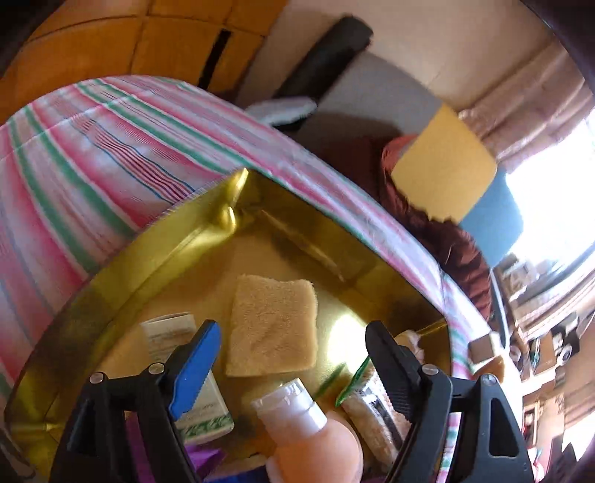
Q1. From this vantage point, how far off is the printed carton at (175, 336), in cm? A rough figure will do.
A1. approx. 10 cm

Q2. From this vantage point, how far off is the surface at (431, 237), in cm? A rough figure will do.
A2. approx. 60 cm

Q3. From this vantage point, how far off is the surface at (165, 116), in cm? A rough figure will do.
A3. approx. 26 cm

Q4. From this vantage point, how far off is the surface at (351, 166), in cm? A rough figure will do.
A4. approx. 61 cm

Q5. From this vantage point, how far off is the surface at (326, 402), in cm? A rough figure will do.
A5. approx. 15 cm

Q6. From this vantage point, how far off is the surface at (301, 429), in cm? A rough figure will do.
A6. approx. 10 cm

